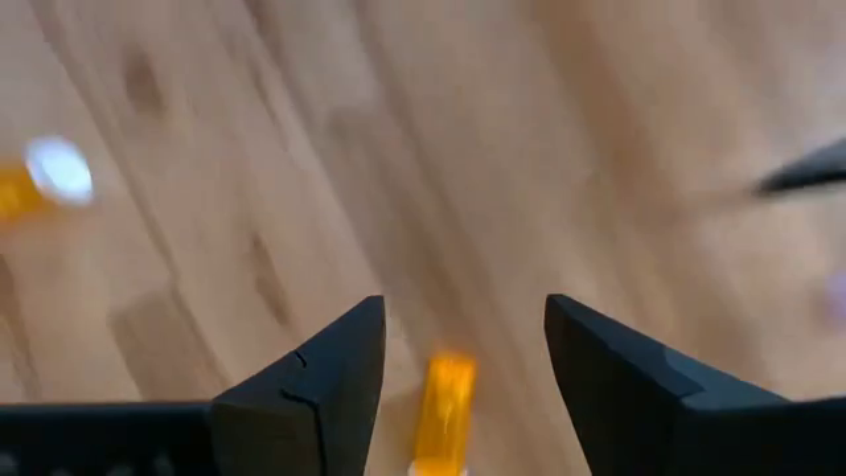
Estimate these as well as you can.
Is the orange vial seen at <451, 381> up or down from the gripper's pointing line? Down.
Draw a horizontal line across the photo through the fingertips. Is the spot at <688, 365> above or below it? Below.
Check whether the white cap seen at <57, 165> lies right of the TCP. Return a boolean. False
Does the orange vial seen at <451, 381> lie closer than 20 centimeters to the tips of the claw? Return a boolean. True
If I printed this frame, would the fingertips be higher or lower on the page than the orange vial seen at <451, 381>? Higher.
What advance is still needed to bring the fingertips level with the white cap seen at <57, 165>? 107 millimeters.
